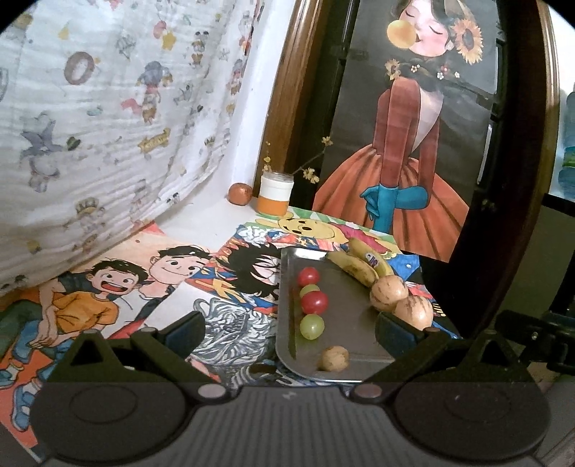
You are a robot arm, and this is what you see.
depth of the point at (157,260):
345 millimetres
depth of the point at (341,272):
439 millimetres
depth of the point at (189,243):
418 millimetres
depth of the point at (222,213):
606 millimetres
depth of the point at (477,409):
43 millimetres
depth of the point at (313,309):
295 millimetres
